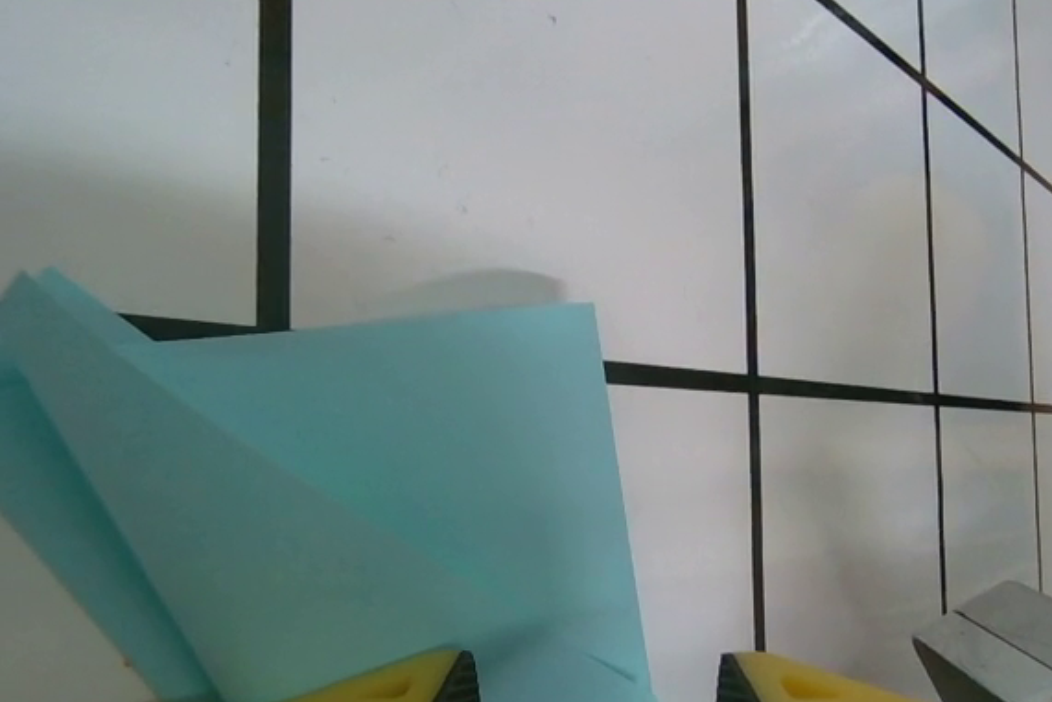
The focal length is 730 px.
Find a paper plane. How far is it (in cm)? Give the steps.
Position in the image: (371, 507)
Edge pixels: (46, 563), (631, 563)
Span in pixels = 631 - 46 = 585 px
Real span: about 8.1 cm
Depth = focal length * real span / span in pixels = 730 * 8.1 / 585 = 10.1 cm
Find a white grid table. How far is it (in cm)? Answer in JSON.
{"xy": [518, 139], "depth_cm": 11.3}
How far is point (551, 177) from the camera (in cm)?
11.7
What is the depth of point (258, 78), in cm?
8.6
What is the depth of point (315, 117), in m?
0.09
